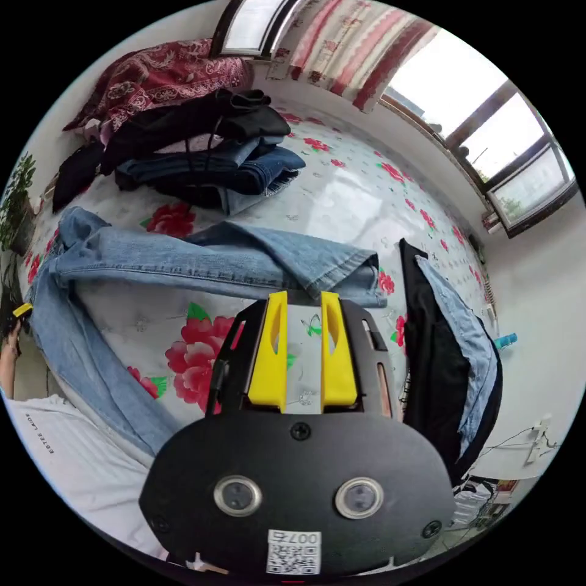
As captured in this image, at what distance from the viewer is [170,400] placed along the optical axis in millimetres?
226

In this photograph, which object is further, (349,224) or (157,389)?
(349,224)

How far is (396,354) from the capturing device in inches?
15.26

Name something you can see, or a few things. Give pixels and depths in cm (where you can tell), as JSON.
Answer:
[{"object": "hem", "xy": [348, 268]}, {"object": "jeans", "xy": [201, 259]}, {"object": "red patterned cloth", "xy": [152, 73]}, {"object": "sheet", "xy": [366, 183], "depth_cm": 58.4}]

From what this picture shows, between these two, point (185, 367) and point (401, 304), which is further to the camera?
point (401, 304)

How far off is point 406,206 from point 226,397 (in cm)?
92.6

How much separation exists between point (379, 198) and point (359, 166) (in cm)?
22.0

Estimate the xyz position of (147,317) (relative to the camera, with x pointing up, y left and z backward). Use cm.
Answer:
(-3.4, 28.3, -25.4)

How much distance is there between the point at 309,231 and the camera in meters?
0.412

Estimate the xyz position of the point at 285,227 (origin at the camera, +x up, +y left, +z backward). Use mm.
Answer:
(177, 25, -396)

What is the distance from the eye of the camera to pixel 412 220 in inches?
24.21

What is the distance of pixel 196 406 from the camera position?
9.37 inches

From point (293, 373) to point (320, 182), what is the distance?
0.567 m

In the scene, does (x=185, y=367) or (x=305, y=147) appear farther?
(x=305, y=147)

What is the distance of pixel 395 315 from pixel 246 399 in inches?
18.37

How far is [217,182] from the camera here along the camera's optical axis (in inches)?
10.91

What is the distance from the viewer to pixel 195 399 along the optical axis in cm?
24.1

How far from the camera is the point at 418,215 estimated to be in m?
0.656
